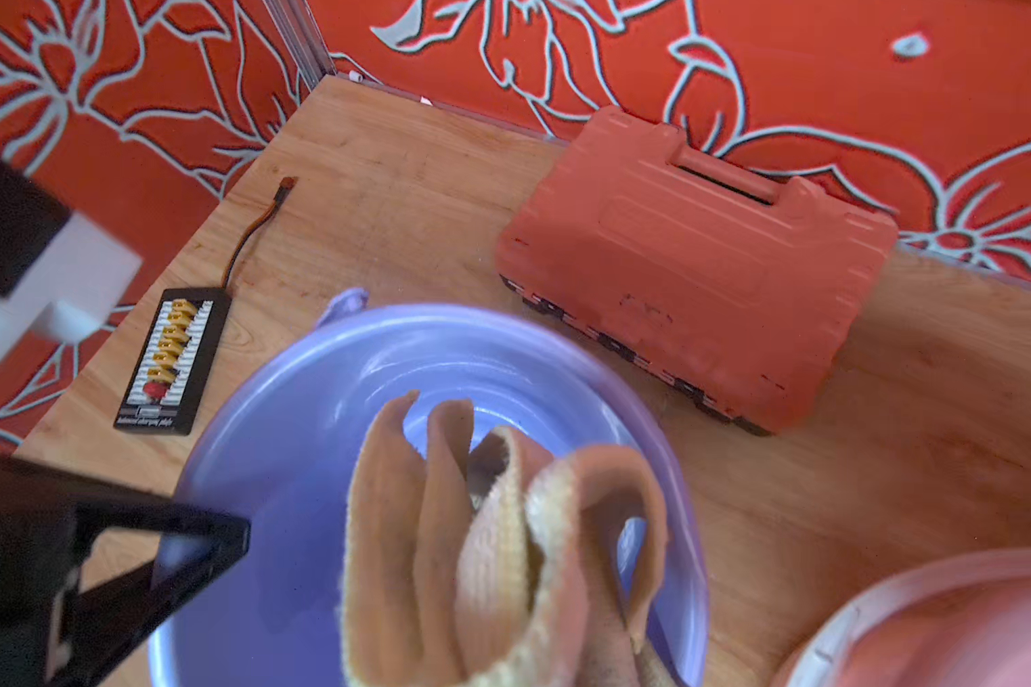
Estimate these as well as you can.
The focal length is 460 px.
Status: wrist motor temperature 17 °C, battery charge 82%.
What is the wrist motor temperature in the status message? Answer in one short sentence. The wrist motor temperature is 17 °C.
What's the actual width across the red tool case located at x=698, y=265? Close to 26.5cm.
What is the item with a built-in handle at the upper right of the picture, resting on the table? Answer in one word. Case
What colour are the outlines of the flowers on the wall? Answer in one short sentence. The flower outlines are white.
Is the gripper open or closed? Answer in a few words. It looks open.
